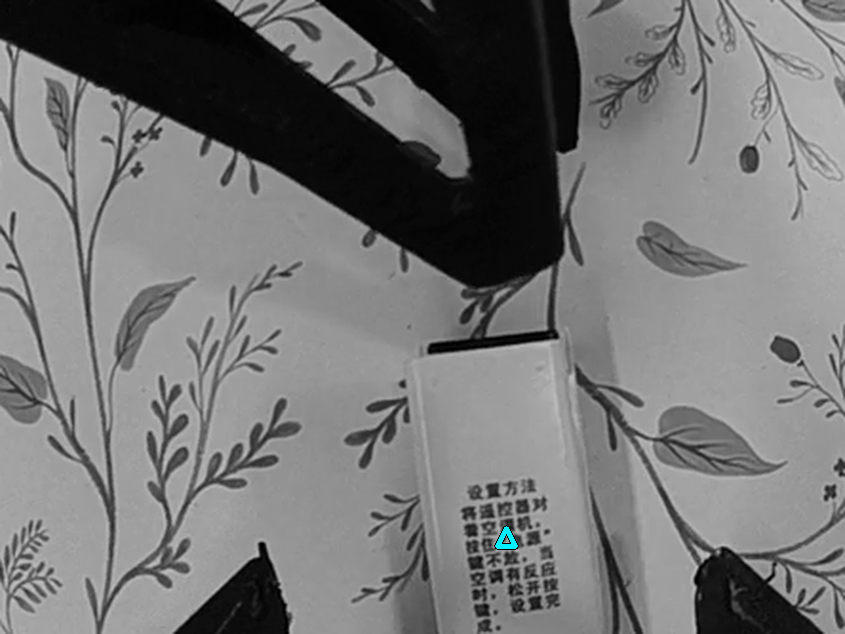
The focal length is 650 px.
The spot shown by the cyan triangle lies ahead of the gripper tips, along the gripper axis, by 0.012 m.
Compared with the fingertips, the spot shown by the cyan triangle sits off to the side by 0.003 m right.
